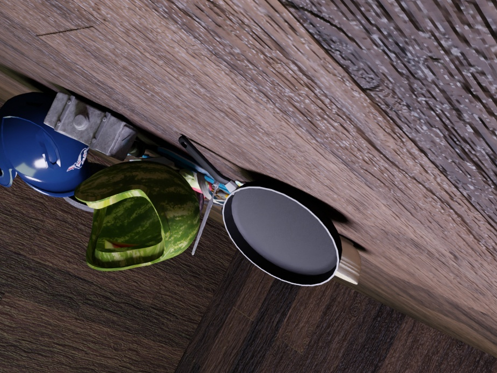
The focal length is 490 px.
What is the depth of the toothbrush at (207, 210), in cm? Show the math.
Edge pixels: (197, 172), (192, 255)
Actual size parallel to the image plane ≈ 17.0 cm
Size in the image = √((197 − 192)² + (255 − 172)²) = 83 px
Depth = focal length × actual size ÷ size in the image = 490 × 17.0 ÷ 83 = 100.4 cm
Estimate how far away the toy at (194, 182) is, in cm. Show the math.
Edge pixels: (179, 171), (211, 190)
Actual size parallel to the image plane ≈ 9.2 cm
Size in the image = √((211 − 179)² + (190 − 171)²) = 37 px
Depth = focal length × actual size ÷ size in the image = 490 × 9.2 ÷ 37 = 121.8 cm
